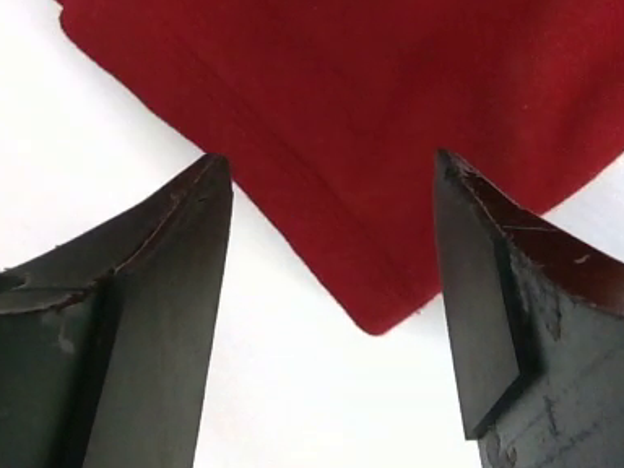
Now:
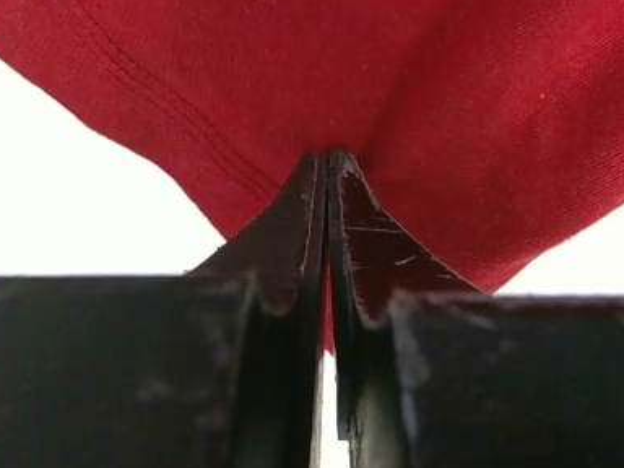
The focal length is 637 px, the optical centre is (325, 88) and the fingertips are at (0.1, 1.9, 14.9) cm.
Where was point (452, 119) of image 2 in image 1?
[454, 110]
